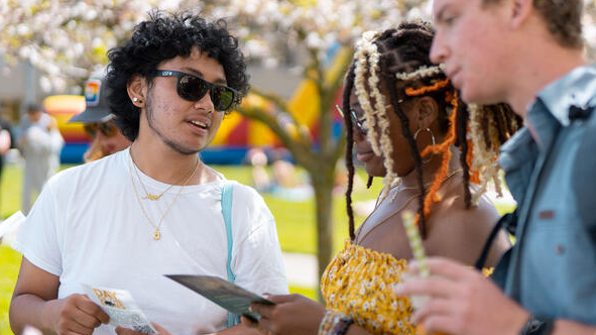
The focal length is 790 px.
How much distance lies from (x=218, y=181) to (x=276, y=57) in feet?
28.0

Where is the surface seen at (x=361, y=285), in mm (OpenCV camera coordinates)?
(186, 343, 2306)

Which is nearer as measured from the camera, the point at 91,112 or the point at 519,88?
the point at 519,88

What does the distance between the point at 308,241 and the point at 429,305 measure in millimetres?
10558

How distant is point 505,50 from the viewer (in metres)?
1.70

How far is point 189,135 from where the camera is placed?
2.87m

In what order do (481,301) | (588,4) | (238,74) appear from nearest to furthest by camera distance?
1. (481,301)
2. (238,74)
3. (588,4)

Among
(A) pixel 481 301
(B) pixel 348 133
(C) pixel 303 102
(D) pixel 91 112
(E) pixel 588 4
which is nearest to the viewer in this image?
(A) pixel 481 301

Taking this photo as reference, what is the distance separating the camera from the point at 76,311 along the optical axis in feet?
8.27

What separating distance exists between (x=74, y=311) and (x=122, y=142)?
1.83 metres

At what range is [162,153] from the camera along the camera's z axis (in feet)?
9.51

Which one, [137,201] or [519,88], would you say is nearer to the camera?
[519,88]

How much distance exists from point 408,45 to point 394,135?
0.94 feet

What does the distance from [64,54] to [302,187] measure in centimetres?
1474

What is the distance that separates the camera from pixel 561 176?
5.27 feet

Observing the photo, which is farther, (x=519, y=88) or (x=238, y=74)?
(x=238, y=74)

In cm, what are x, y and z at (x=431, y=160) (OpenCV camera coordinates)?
(41, -2, 245)

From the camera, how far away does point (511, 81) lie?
173 centimetres

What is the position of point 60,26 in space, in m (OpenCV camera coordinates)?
(-1.85, -1.10, 6.19)

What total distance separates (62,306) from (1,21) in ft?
13.0

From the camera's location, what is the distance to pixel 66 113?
19.8m

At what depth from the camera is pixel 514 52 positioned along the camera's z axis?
5.59 feet

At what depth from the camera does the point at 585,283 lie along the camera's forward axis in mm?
1538
